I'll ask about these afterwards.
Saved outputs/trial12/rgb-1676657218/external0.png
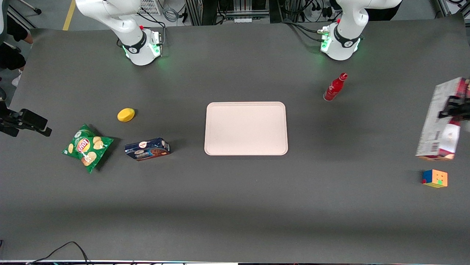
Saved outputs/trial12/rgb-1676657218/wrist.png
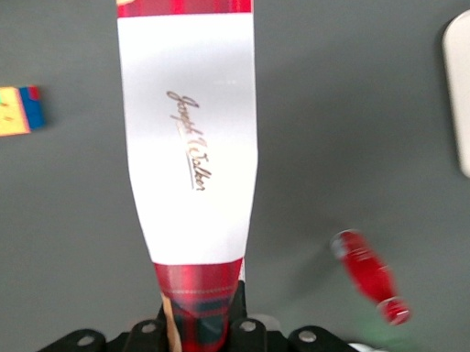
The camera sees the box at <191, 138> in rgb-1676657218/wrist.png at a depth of 10.9 centimeters.
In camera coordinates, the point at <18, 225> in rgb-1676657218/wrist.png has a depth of 53.8 centimeters.
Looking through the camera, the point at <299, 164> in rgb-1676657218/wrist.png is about 56.4 centimeters away.
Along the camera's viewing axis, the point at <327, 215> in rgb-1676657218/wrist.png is 59.8 centimeters out.
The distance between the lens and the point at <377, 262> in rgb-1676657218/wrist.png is 52.2 centimeters.
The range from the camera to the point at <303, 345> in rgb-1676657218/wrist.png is 10.3 centimeters.
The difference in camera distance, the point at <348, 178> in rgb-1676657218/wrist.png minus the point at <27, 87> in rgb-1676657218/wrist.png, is 12.8 centimeters.
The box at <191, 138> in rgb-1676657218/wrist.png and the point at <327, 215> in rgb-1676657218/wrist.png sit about 52.4 centimeters from each other.
